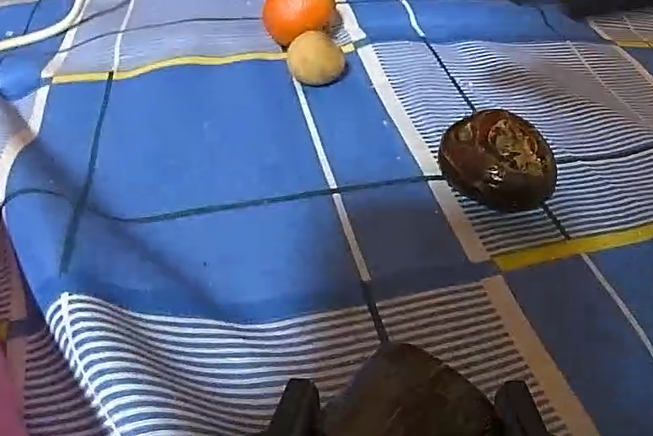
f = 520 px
[INFO] estimated width of the dark wrinkled fruit located at 495,158: 0.045 m
[INFO] less depth (the dark wrinkled fruit located at 495,158 vs the orange located at 298,5): the dark wrinkled fruit
[INFO] estimated 3D distance, the orange located at 298,5 to the dark wrinkled fruit located at 495,158: 0.136 m
